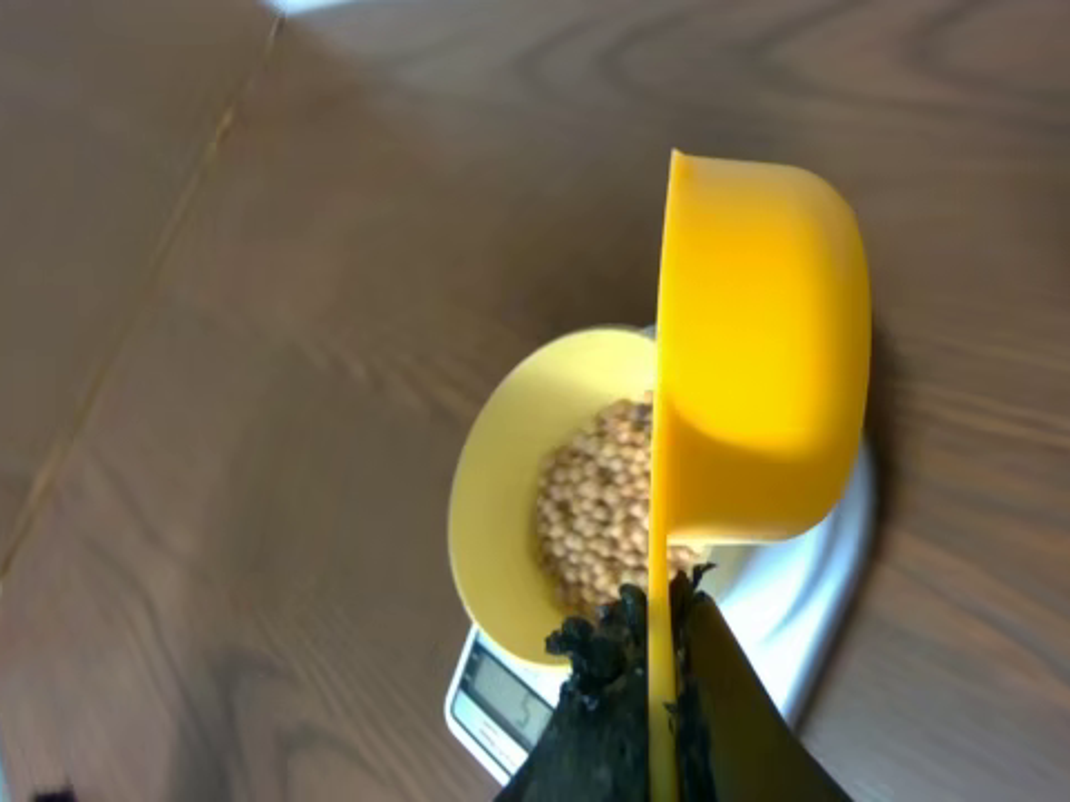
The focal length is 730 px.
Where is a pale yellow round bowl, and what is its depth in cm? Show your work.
Position in the image: (591, 368)
Endpoints: (488, 634), (586, 331)
Apparent span = sqrt((586 - 488)^2 + (634 - 331)^2) = 318 px
Actual span: about 11.4 cm
Depth = focal length * actual span / apparent span = 730 * 11.4 / 318 = 26.2 cm
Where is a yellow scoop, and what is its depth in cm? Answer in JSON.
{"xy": [765, 297], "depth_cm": 9.9}
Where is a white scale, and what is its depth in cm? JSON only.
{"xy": [785, 598], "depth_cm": 24.5}
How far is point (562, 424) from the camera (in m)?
0.302
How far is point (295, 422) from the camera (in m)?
0.534
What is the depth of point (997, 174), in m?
0.287
